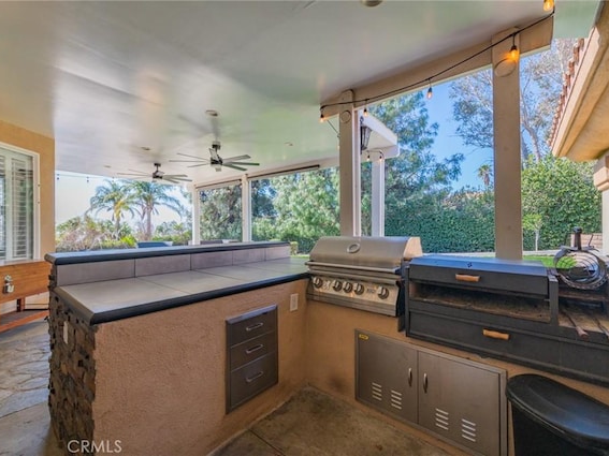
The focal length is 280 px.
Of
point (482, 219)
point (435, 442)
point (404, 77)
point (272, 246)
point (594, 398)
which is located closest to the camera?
point (594, 398)

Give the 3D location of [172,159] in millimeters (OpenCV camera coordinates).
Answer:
(-3055, -1583, 6479)

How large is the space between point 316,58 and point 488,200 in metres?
4.40

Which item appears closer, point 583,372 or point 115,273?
point 583,372

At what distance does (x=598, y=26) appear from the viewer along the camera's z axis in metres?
1.69

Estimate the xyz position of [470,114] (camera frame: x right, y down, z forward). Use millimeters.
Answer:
(3635, -2491, 6250)

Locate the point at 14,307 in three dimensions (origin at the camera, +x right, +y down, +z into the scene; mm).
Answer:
(-4465, 1223, 4286)

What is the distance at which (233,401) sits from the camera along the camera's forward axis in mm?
1727

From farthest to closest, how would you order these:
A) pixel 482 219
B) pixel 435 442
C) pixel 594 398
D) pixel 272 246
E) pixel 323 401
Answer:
1. pixel 482 219
2. pixel 272 246
3. pixel 323 401
4. pixel 435 442
5. pixel 594 398

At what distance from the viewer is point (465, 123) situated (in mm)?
6244

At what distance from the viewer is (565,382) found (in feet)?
4.48

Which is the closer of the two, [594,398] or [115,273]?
[594,398]

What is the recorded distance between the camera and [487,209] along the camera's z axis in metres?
5.34

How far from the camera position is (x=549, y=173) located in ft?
14.1

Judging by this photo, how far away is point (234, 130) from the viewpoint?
4624 millimetres

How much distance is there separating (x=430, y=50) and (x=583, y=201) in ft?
11.9

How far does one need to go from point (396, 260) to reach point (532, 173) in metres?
3.80

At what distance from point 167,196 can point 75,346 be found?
42.2 ft

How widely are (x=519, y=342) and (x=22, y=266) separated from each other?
16.5 ft

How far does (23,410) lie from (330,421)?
2179 mm

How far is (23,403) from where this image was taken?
81.1 inches

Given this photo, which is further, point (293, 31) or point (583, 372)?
point (293, 31)

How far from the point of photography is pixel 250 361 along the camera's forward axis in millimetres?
1838
